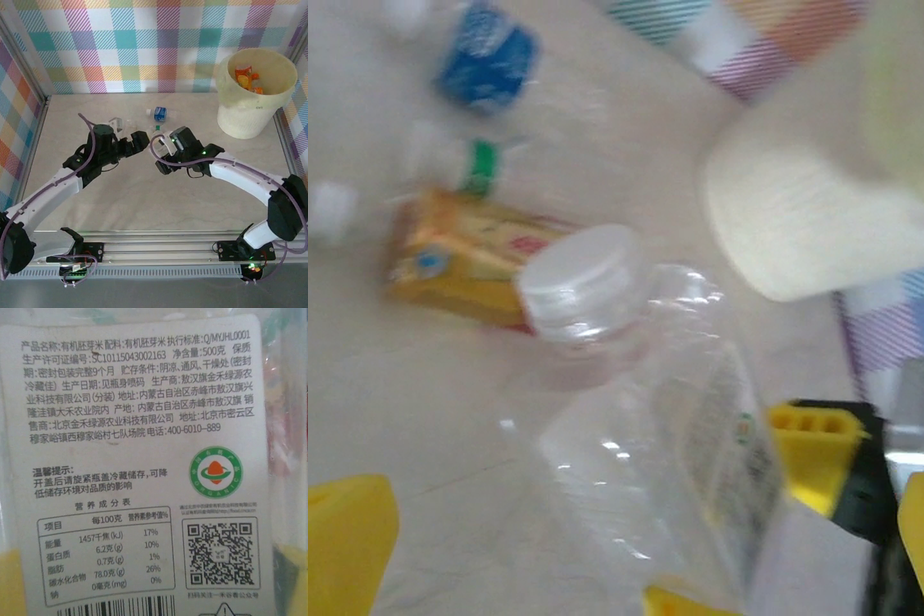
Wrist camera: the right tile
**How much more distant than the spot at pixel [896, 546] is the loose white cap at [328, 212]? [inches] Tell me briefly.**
2.3 in.

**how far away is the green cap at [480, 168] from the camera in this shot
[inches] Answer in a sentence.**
That's 12.1 in.

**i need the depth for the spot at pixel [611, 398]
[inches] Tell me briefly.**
Estimated at 6.1 in.

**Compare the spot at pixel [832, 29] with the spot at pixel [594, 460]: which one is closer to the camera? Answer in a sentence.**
The spot at pixel [594, 460] is the nearer one.

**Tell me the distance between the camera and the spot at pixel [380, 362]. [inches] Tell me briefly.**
Roughly 11.1 in.

